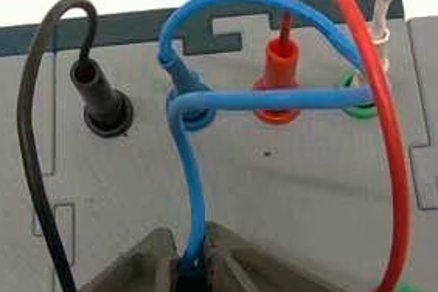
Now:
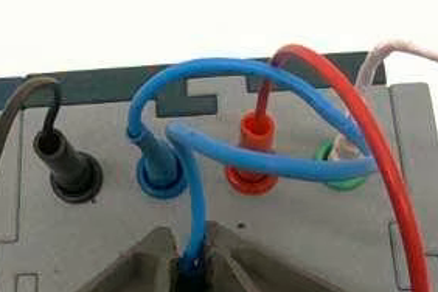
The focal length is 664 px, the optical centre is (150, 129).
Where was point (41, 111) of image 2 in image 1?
[72, 53]
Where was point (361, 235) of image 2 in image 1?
[382, 160]
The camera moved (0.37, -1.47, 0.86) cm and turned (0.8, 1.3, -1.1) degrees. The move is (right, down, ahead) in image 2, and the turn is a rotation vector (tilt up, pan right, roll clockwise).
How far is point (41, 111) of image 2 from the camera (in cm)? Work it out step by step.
Match in image 1: (72, 53)
Lens distortion: small
Corrected for the turn = (72, 53) rotated by (-0.8, -1.3, 1.1) degrees = (58, 61)
Parallax in y = 61 - 111 = -50 px
Pixels from centre = 61 - 129 = -68 px
Depth = (focal length * move down - pixels from centre * move ahead) / parallax = (664 * (-1.47) - (-68) * 0.86) / (-50) = (-976.08 - (-58.48)) / (-50) = -917.6 / (-50) = 18.4 cm
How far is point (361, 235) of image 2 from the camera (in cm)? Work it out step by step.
Match in image 1: (382, 160)
Lens distortion: small
Corrected for the turn = (382, 160) rotated by (-0.8, -1.3, 1.1) degrees = (365, 173)
Parallax in y = 173 - 235 = -62 px
Pixels from centre = 173 - 129 = 44 px
Depth = (focal length * move down - pixels from centre * move ahead) / parallax = (664 * (-1.47) - 44 * 0.86) / (-62) = (-976.08 - 37.84) / (-62) = -1013.92 / (-62) = 16.4 cm
